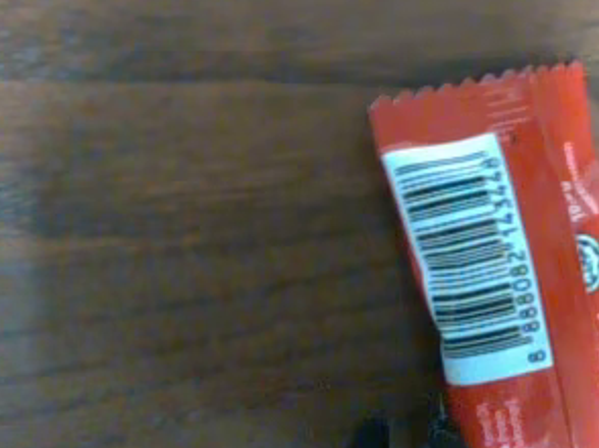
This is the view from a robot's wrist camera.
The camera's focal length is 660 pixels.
Q: How wide does the hand have to open to take the barcode?
A: Around 0.014 m, I'd say.
Q: What would the barcode measure tip to tip?
A: 0.032 m or so.
Q: need distance the barcode seen at (451, 184) to the red crimped snack packet seen at (502, 184)
A: Looks like 0.007 m.
